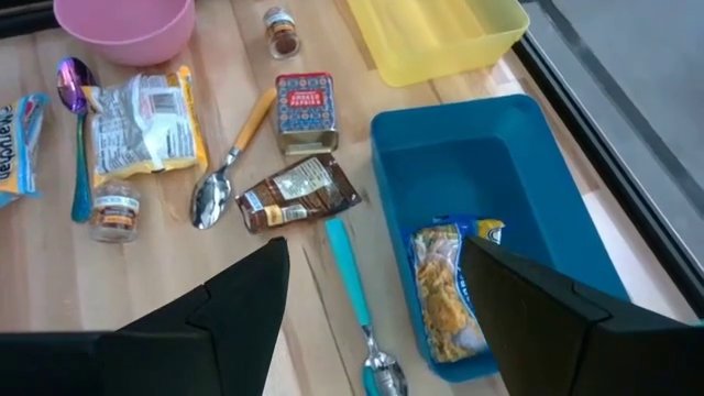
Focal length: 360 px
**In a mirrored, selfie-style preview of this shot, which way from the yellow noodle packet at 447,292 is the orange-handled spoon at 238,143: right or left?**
right

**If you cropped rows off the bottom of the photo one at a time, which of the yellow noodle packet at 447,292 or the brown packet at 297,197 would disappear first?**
the yellow noodle packet

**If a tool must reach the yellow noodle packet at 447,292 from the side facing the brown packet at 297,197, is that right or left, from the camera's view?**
left

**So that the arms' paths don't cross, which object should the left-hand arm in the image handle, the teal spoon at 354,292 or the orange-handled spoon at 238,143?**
the orange-handled spoon

